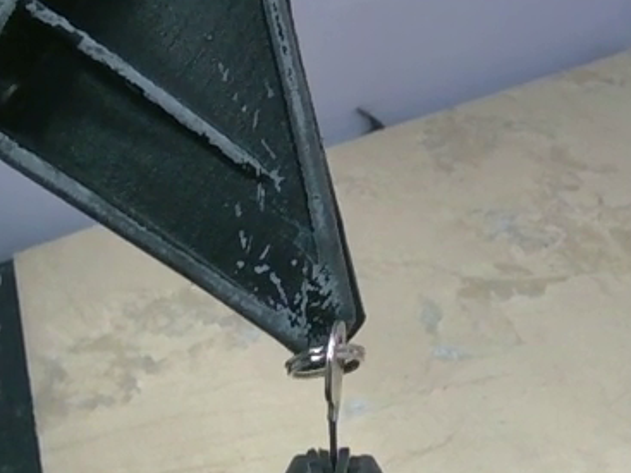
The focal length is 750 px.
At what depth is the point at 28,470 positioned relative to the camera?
43.4cm

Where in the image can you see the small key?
(336, 386)

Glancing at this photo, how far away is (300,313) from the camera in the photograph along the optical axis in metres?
0.138

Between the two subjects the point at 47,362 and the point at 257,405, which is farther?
the point at 47,362

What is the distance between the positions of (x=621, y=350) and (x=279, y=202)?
35.6 cm

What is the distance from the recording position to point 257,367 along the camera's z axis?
0.477 m

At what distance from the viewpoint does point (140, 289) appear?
58.1cm

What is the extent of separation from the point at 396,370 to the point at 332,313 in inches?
12.76

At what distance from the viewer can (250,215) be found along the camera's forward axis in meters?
0.137

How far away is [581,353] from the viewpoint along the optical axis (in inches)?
17.12

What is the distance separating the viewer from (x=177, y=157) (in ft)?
0.446

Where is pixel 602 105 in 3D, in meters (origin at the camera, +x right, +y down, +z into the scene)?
(0.273, -0.123, 0.713)

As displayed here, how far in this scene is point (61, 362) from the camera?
0.520 metres

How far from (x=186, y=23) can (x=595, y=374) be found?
1.169ft

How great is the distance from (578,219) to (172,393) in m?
0.321

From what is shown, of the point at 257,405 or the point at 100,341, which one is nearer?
the point at 257,405

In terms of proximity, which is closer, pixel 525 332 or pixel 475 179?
pixel 525 332

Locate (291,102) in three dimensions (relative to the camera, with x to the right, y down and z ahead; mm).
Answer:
(-4, -24, 136)
